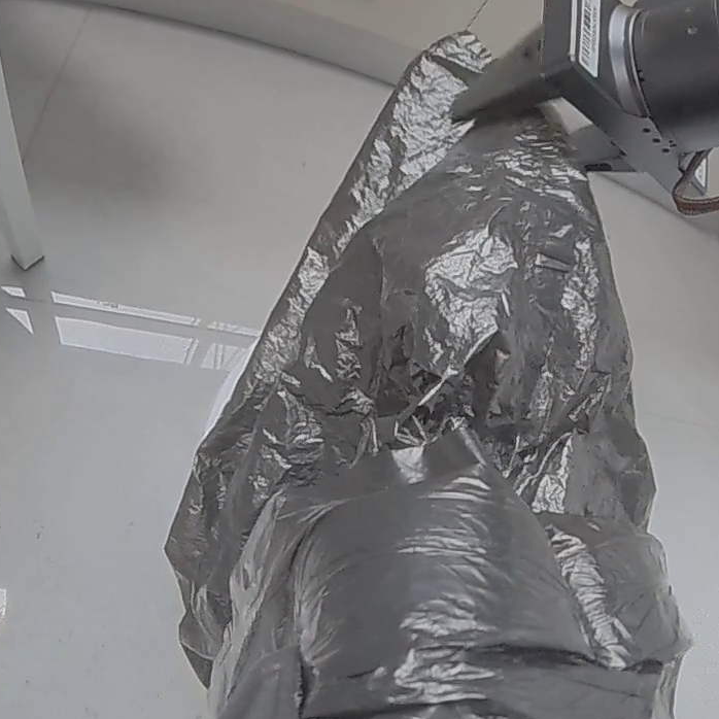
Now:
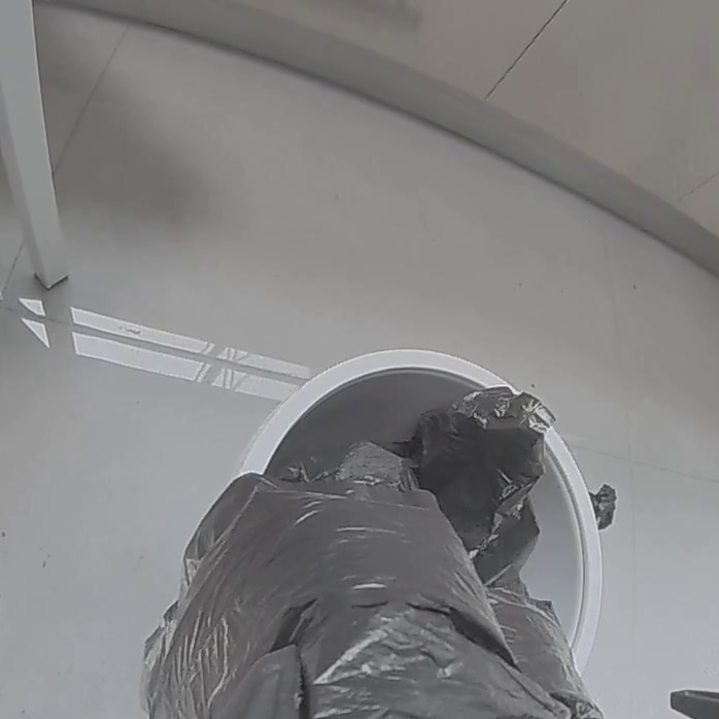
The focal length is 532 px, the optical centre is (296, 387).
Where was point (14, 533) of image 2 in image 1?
[8, 507]
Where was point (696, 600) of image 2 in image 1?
[687, 541]
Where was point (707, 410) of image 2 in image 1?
[687, 355]
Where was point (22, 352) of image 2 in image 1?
[5, 335]
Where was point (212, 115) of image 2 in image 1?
[177, 92]
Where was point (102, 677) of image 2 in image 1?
[102, 642]
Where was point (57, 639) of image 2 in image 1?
[55, 607]
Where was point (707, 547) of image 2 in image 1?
[694, 489]
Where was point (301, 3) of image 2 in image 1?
out of view
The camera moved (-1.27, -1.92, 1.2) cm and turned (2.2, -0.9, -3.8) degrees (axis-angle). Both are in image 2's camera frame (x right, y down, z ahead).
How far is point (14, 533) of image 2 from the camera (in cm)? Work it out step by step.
Same point in image 1: (8, 507)
Lens distortion: too large to triangulate
Estimated depth ≈ 41.3 cm
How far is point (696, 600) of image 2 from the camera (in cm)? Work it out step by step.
Same point in image 1: (687, 541)
Lens distortion: too large to triangulate
Estimated depth ≈ 63.7 cm
